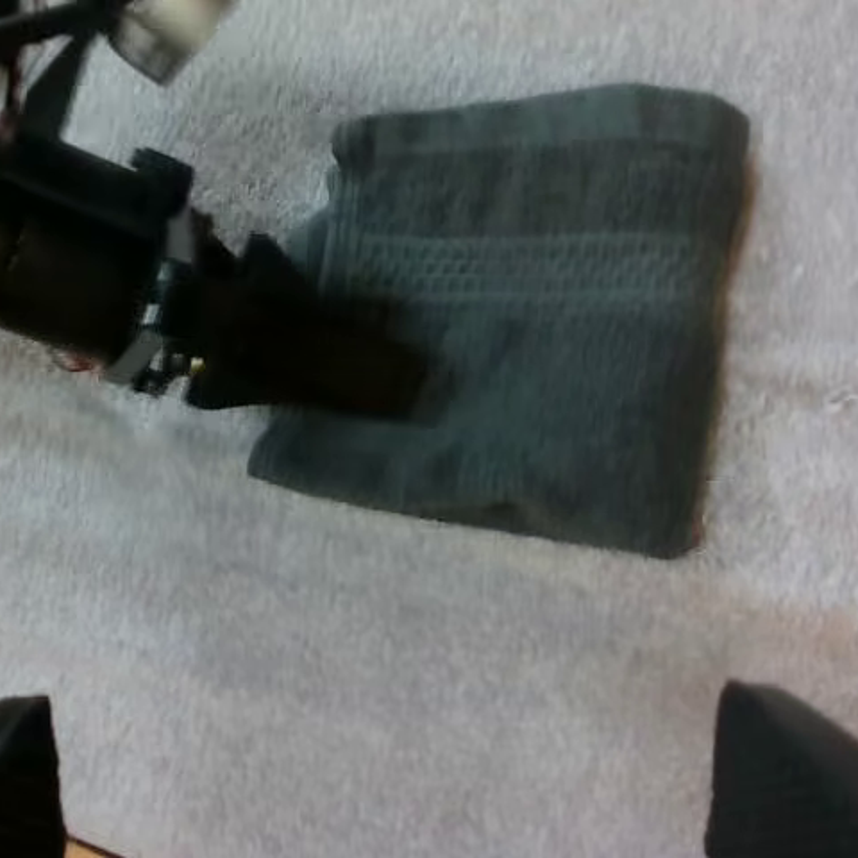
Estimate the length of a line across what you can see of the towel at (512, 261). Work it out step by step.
Real size ≈ 15.7 cm
Edges: (469, 525), (540, 96)
Apparent size = √((540 - 469)² + (525 - 96)²) = 435 px
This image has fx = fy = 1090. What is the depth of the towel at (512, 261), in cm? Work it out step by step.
Distance = focal length × real size / apparent size = 1090 × 15.7 / 435 = 39.3 cm
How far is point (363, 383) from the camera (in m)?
0.38
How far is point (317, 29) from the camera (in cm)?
45.2
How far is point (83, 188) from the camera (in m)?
0.30
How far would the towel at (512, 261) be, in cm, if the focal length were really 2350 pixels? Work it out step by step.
Distance = focal length × real size / apparent size = 2350 × 15.7 / 435 = 84.8 cm
